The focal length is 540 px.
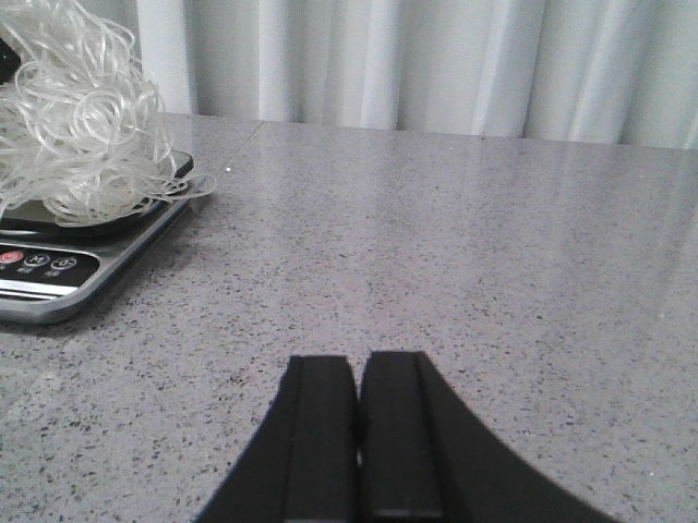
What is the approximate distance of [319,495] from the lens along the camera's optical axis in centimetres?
7.0

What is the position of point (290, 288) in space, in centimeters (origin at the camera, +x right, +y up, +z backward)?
(-3.2, -2.3, -31.8)

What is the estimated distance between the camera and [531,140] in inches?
26.59

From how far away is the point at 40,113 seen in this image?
0.945ft

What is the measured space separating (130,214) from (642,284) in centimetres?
32.1

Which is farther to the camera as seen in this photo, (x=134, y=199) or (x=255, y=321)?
(x=134, y=199)

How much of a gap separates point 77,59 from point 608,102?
0.596 meters

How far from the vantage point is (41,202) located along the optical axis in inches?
12.51

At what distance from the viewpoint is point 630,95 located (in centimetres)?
66.5

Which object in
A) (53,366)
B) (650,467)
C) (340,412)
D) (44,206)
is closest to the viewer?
(340,412)

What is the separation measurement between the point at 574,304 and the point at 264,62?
1.611ft

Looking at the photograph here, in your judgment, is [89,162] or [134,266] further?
[134,266]

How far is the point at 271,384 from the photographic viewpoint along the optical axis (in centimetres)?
24.2

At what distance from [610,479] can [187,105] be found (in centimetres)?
62.7

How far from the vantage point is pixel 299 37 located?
0.662 meters

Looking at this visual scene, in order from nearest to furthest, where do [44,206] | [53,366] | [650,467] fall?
1. [650,467]
2. [53,366]
3. [44,206]

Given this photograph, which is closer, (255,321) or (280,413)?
(280,413)

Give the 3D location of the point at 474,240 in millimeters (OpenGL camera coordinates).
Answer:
(95, 6, -392)

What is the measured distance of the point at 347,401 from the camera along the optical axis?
0.295 feet

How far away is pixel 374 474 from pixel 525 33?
66.4 centimetres

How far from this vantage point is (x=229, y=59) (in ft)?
2.278

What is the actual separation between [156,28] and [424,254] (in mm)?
486

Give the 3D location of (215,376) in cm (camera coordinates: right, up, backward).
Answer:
(-5.9, -5.8, -24.5)
